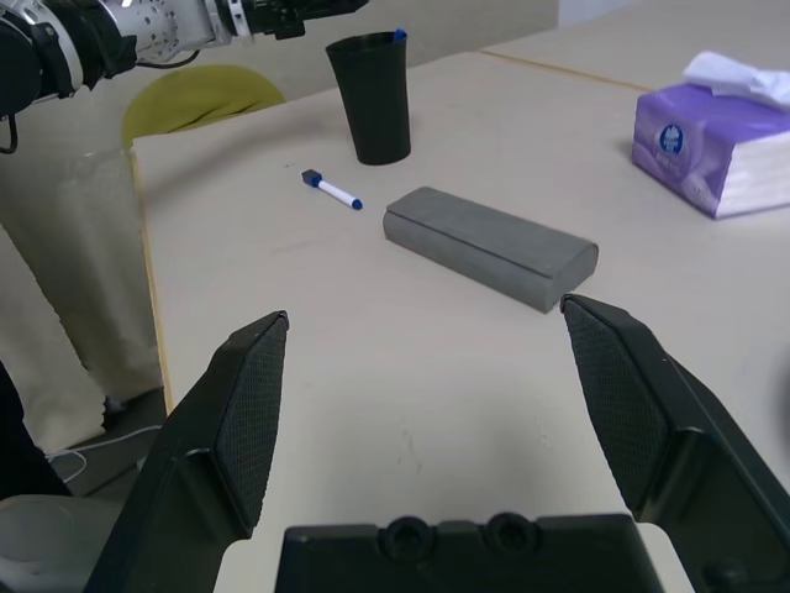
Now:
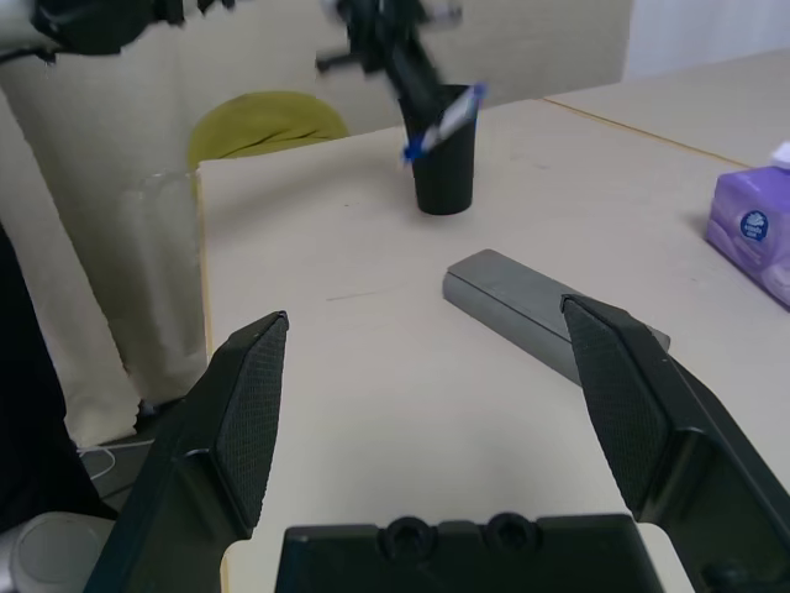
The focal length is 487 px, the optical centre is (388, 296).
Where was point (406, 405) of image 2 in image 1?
[354, 337]
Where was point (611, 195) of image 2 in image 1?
[544, 131]
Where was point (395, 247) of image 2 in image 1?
[337, 199]
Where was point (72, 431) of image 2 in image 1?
[36, 438]
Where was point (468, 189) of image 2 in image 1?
[405, 138]
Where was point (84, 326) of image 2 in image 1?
[35, 327]
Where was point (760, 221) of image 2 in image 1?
[676, 134]
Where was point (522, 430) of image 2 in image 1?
[466, 345]
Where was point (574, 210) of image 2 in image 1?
[509, 148]
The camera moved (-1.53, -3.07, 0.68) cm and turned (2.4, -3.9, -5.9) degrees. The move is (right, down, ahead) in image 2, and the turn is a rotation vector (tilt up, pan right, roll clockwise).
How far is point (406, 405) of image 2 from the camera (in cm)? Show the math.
Match in image 1: (354, 337)
Lens distortion: small
With the camera's turn undone = (354, 337) rotated by (-2.4, 3.9, 5.9) degrees = (382, 355)
Parallax in y = 355 - 405 = -50 px
Pixels from centre = 355 - 296 = 59 px
Depth = (focal length × move down - pixels from centre × move ahead) / parallax = (487 × (-3.07) - 59 × 0.68) / (-50) = (-1495.09 - 40.12) / (-50) = -1535.21 / (-50) = 30.7 cm
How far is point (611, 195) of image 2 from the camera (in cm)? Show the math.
Match in image 1: (544, 131)
Lens distortion: small
With the camera's turn undone = (544, 131) rotated by (-2.4, 3.9, 5.9) degrees = (595, 168)
Parallax in y = 168 - 195 = -27 px
Pixels from centre = 168 - 296 = -128 px
Depth = (focal length × move down - pixels from centre × move ahead) / parallax = (487 × (-3.07) - (-128) × 0.68) / (-27) = (-1495.09 - (-87.04)) / (-27) = -1408.05 / (-27) = 52.1 cm
